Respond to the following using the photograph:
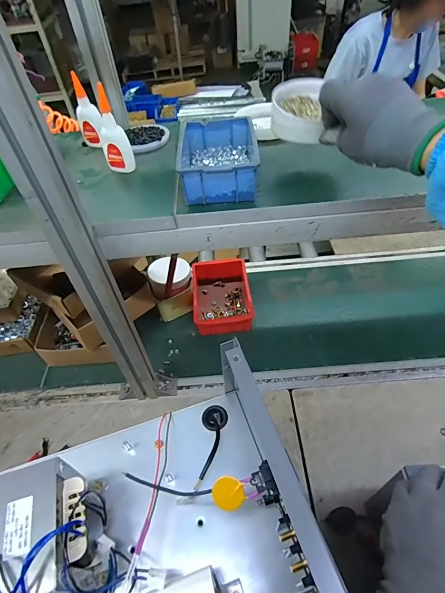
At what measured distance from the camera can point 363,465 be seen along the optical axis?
589mm

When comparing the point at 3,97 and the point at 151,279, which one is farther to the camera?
the point at 151,279

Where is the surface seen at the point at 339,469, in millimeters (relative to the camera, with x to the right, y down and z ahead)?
(199, 295, 584)

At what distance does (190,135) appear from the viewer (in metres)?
0.497

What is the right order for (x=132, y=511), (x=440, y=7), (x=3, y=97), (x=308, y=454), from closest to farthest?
(x=3, y=97)
(x=132, y=511)
(x=308, y=454)
(x=440, y=7)

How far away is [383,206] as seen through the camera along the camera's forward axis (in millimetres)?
432

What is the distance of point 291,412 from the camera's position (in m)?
0.653

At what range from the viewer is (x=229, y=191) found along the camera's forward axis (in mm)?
423

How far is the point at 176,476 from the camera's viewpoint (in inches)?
14.75

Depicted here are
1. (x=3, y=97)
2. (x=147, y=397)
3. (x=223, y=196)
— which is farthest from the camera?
(x=147, y=397)

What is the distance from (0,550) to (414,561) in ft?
1.011

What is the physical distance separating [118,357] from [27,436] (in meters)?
0.271

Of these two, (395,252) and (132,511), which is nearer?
(132,511)

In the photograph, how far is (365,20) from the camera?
3.740ft

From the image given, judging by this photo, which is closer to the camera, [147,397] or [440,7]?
[147,397]

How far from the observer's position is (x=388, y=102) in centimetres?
31.5

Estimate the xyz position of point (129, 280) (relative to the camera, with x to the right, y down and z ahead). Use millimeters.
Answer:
(-201, -35, 746)

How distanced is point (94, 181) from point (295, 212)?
29.6 centimetres

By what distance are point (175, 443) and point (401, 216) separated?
0.395 m

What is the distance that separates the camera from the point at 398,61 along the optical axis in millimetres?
1214

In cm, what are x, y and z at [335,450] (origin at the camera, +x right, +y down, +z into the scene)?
(20.0, 27.3, 60.7)

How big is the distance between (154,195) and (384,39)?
1162 millimetres

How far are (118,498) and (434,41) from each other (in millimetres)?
1638
